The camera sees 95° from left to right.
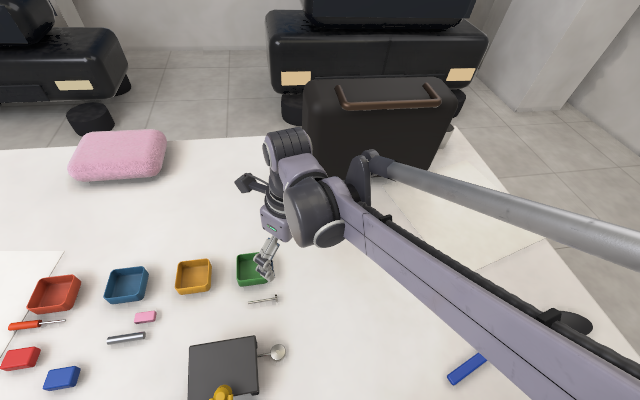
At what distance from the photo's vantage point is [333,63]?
2.215 metres

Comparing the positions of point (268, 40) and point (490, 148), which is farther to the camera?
point (490, 148)

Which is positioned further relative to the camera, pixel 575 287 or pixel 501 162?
pixel 501 162

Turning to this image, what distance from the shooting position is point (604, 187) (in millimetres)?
2163

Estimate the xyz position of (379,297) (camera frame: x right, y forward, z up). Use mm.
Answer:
(149, 742, -244)

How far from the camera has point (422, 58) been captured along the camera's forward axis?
2.312 metres

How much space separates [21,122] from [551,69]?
4196 millimetres

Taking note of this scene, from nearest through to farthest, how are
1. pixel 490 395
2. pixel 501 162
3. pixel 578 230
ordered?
pixel 578 230
pixel 490 395
pixel 501 162

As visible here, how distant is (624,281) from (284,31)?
2579 mm

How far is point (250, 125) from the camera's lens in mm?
2367

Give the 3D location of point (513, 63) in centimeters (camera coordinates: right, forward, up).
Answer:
(178.3, 273.4, 125.7)

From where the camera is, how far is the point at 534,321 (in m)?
0.119

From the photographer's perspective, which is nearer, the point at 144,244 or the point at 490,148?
the point at 144,244

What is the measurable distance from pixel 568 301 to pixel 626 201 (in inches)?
79.24

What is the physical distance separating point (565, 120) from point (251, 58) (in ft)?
10.214

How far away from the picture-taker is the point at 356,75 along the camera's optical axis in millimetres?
2320

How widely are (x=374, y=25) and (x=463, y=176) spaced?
1.586 m

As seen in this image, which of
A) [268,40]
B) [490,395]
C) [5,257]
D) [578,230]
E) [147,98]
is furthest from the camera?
[147,98]

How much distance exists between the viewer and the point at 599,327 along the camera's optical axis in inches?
28.72

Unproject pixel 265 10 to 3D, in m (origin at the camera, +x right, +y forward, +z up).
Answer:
(-0.553, 3.010, 1.922)

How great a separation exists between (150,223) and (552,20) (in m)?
3.132

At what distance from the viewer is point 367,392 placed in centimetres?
60.7

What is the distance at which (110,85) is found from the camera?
2074mm
